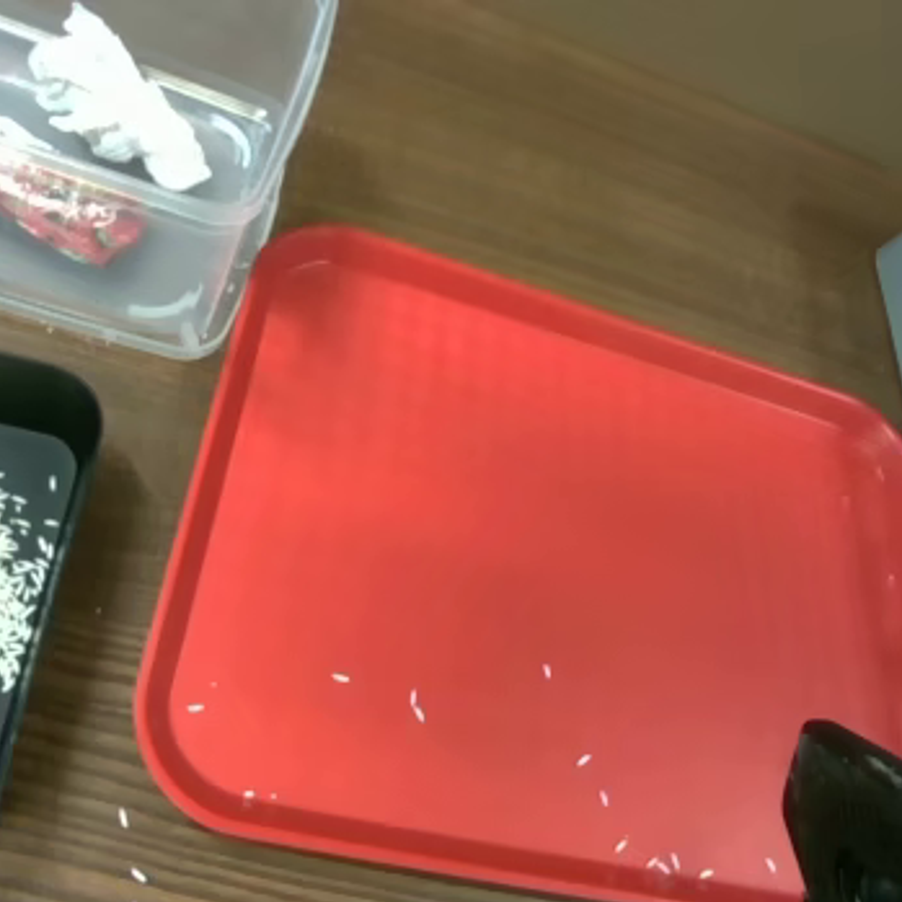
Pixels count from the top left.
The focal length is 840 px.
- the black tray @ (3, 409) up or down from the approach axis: down
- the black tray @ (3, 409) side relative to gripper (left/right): left
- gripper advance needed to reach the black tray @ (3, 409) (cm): 25
